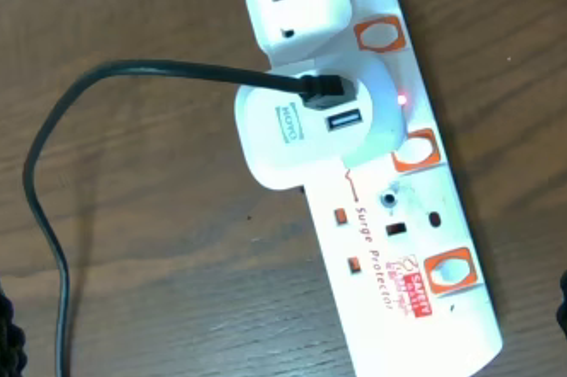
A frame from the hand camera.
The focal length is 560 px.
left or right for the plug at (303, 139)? right
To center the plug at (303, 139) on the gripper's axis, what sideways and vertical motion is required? right by 1.3 centimeters, down by 3.5 centimeters
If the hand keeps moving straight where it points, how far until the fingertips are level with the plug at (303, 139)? 13.2 centimeters
